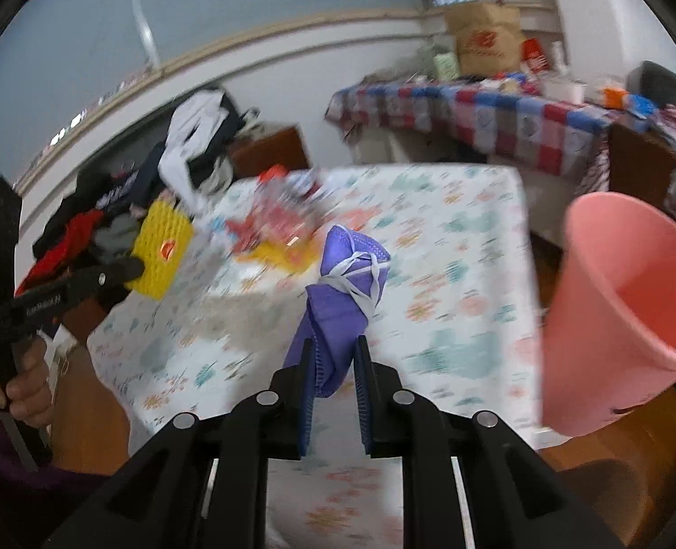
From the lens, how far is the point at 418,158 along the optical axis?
4.134ft

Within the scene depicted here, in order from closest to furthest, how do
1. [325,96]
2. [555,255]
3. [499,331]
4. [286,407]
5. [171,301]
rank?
[286,407], [499,331], [171,301], [555,255], [325,96]

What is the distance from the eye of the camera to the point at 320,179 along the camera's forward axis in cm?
30.5

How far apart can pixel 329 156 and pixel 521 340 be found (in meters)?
1.498

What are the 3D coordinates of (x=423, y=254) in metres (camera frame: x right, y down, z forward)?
(0.083, -0.020, 0.257)

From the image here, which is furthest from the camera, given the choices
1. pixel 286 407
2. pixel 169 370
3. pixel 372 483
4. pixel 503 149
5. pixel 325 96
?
pixel 325 96

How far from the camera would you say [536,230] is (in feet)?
2.461

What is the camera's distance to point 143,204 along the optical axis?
2.448 ft

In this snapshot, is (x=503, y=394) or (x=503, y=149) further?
(x=503, y=149)

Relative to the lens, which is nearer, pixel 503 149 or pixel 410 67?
pixel 503 149

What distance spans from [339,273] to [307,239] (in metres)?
0.130

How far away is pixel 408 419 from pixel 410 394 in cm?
1.1

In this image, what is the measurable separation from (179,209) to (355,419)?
35.83 inches

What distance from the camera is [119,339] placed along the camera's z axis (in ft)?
0.917

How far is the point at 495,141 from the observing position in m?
0.653

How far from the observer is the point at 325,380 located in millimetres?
121

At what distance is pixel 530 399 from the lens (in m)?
0.128

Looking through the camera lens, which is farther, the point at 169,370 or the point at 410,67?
the point at 410,67

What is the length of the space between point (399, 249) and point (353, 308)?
149mm

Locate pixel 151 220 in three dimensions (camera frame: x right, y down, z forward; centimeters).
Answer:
(-14.9, -4.4, 18.2)

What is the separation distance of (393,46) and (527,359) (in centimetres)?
179.5

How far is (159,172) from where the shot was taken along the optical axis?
0.707 metres

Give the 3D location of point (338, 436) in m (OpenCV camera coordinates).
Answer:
(0.001, 0.102, 0.153)
